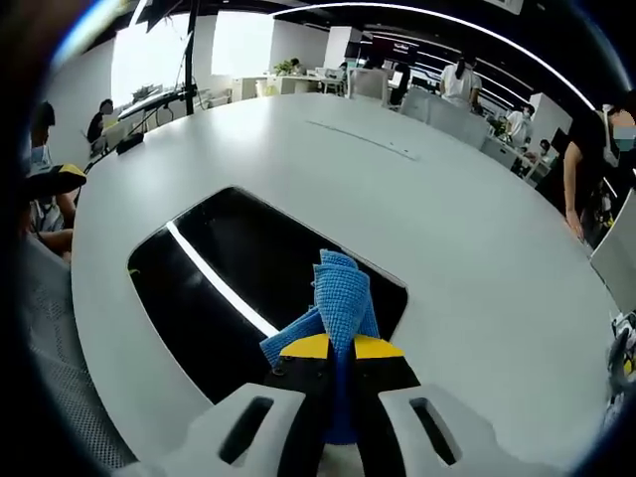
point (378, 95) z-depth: 163.3 cm
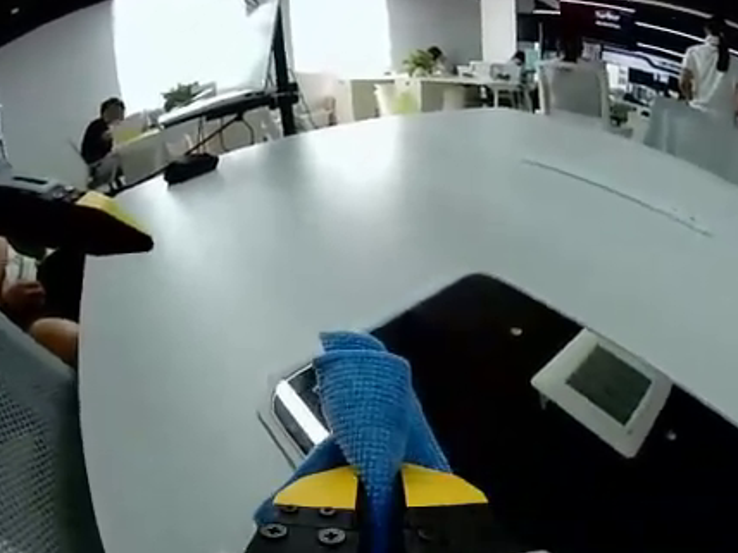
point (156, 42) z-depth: 305.3 cm
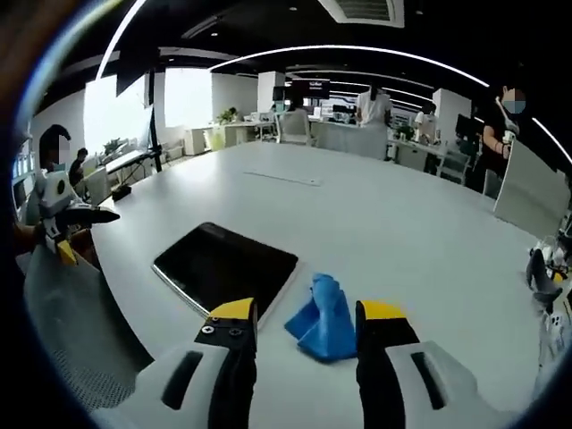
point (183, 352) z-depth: 4.9 cm
